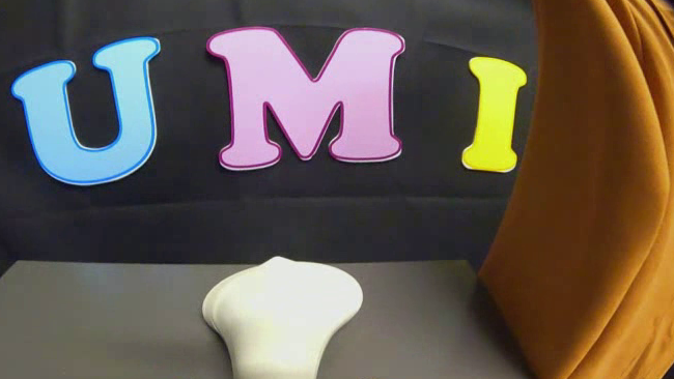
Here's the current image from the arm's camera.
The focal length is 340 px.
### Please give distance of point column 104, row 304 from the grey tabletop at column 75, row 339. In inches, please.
2.0 in

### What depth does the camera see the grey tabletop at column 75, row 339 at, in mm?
186 mm

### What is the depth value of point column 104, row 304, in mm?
233 mm

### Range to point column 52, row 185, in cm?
52.7 cm

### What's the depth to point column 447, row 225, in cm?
77.5 cm

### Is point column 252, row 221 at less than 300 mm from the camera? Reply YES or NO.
NO

